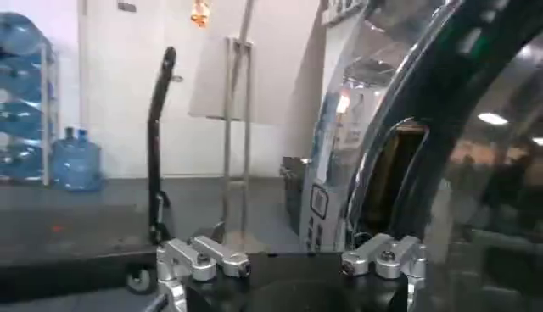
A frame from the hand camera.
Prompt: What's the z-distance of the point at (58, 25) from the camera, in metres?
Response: 2.294m

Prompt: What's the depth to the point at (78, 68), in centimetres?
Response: 239.6cm

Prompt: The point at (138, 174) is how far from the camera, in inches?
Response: 110.3in

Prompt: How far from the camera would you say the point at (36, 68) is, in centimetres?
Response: 220.8cm

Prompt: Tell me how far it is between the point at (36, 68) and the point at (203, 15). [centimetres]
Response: 146.8cm

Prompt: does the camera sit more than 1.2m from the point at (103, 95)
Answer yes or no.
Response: yes

